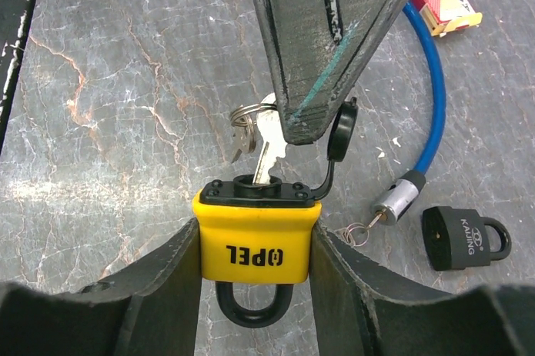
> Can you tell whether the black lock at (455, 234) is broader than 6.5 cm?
No.
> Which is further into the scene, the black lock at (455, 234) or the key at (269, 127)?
Probably the black lock.
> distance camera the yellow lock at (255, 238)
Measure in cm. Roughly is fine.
13 cm or so.
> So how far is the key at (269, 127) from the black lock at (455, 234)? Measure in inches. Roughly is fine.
Approximately 9 in.
